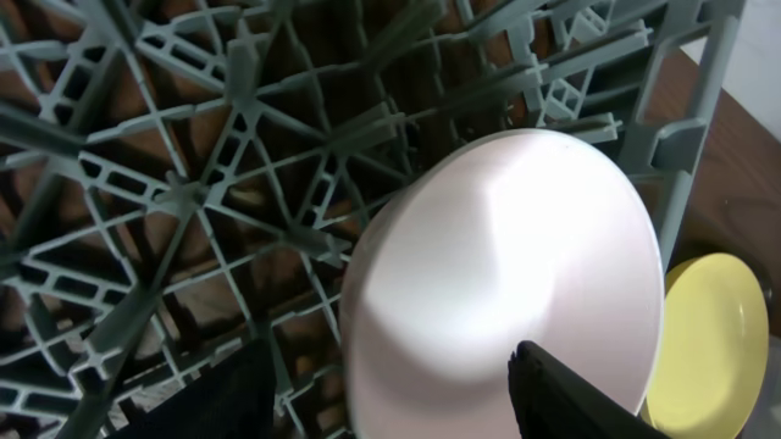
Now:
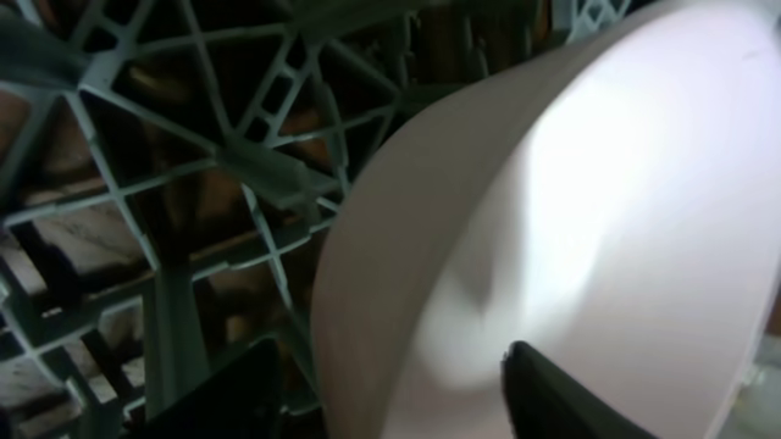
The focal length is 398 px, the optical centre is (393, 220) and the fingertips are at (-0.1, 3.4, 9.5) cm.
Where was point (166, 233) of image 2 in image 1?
[252, 295]
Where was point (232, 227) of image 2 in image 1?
[296, 287]
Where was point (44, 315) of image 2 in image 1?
[181, 354]
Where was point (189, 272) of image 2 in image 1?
[269, 320]
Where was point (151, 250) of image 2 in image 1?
[245, 306]
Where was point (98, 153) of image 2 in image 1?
[215, 243]
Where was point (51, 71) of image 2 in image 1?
[190, 199]
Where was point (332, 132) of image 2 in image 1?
[359, 213]
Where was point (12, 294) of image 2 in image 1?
[166, 338]
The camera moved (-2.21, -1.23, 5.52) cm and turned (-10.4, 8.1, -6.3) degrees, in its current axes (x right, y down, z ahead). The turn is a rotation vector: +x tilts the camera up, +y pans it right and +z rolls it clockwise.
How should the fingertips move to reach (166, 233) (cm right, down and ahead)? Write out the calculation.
Same point in image 1: (252, 295)
Lens distortion: small
Without the rotation = (252, 295) rotated by (10.4, -8.1, 6.3) degrees = (184, 205)
Shift in y = 205 - 233 = -28 px
Pixels from centre = 205 - 220 = -15 px
Depth = (focal length * move down - pixels from centre * move ahead) / shift = (398 * (-1.23) - (-15) * 5.52) / (-28) = (-489.54 - (-82.8)) / (-28) = -406.74 / (-28) = 14.5 cm
Right of the camera = (x - centre x) * depth / focal length = (166 - 393) * 14.5 / 398 = -8.3 cm
Down from the camera = (y - centre y) * depth / focal length = (233 - 220) * 14.5 / 398 = 0.5 cm
From the fingertips = (right, down, depth) - fingertips = (-8.3, 0.5, 14.5) - (-0.1, 3.4, 9.5) = (-8.2, -2.9, 5.0) cm
Between the fingers? no
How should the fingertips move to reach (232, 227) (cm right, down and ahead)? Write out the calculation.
Same point in image 1: (296, 287)
Lens distortion: small
Without the rotation = (296, 287) rotated by (10.4, -8.1, 6.3) degrees = (232, 201)
Shift in y = 201 - 227 = -26 px
Pixels from centre = 201 - 220 = -19 px
Depth = (focal length * move down - pixels from centre * move ahead) / shift = (398 * (-1.23) - (-19) * 5.52) / (-26) = (-489.54 - (-104.88)) / (-26) = -384.66 / (-26) = 14.8 cm
Right of the camera = (x - centre x) * depth / focal length = (232 - 393) * 14.8 / 398 = -6.0 cm
Down from the camera = (y - centre y) * depth / focal length = (227 - 220) * 14.8 / 398 = 0.3 cm
From the fingertips = (right, down, depth) - fingertips = (-6.0, 0.3, 14.8) - (-0.1, 3.4, 9.5) = (-5.9, -3.1, 5.3) cm
Between the fingers? no
